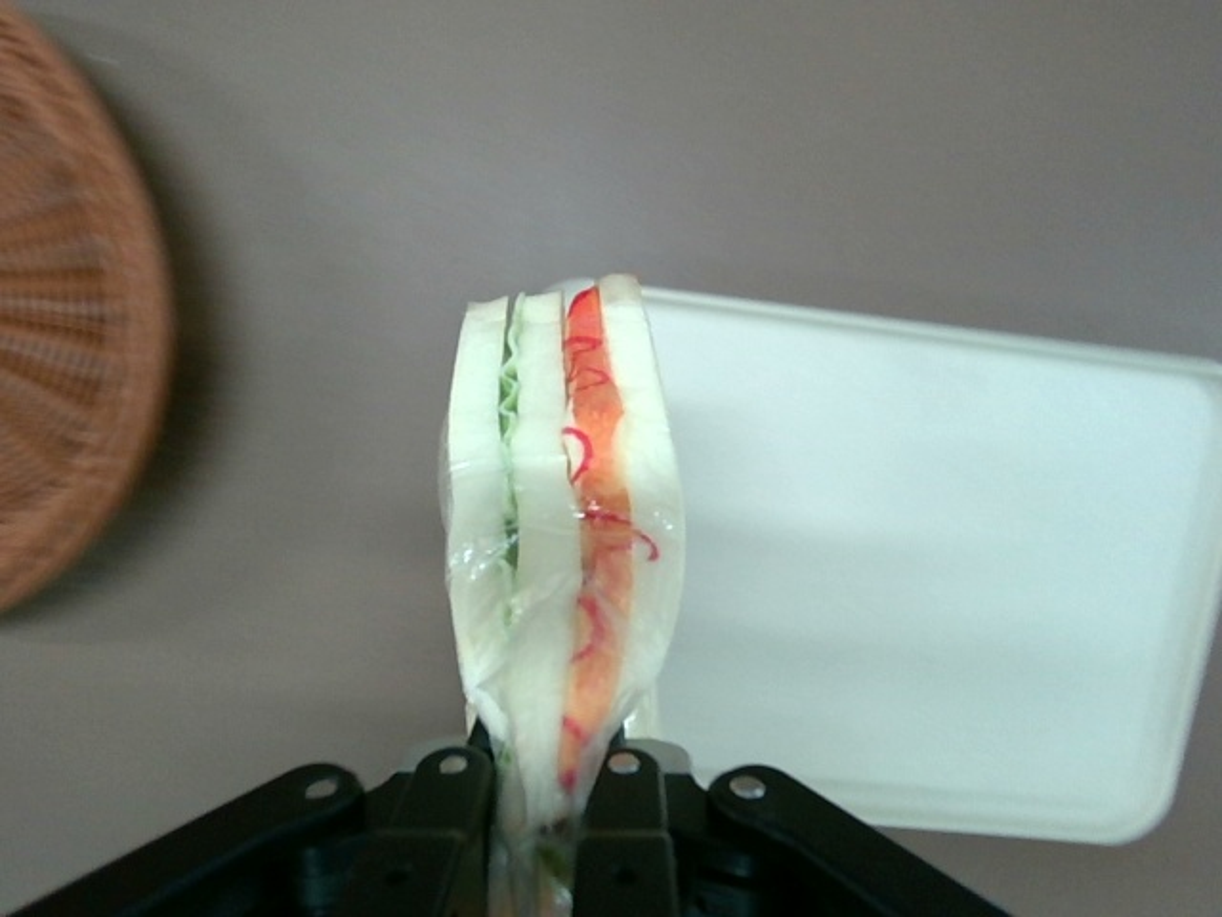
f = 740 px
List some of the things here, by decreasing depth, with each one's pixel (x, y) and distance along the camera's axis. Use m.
1. white plastic tray: [938, 577], 0.394 m
2. brown wicker basket: [86, 327], 0.340 m

